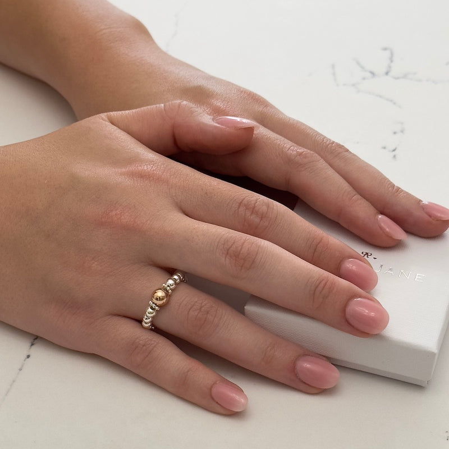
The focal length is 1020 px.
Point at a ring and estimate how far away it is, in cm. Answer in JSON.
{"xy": [161, 298], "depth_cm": 29.2}
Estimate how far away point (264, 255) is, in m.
0.289
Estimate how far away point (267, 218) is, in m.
0.299
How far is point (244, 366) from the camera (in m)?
0.291
